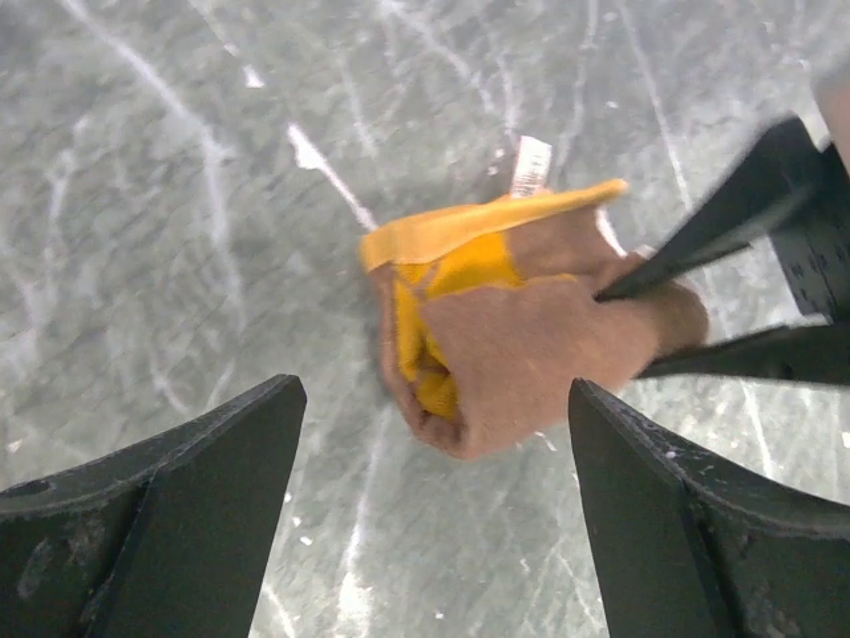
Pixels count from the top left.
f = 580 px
What lateral offset separates the brown towel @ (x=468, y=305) from the gripper's fingertips? In meters, please. Number only. Use signs: + is left.
-0.010
How far must I push the gripper forward so the fingertips line up with the brown towel? In meters, please. Number only.
0.063
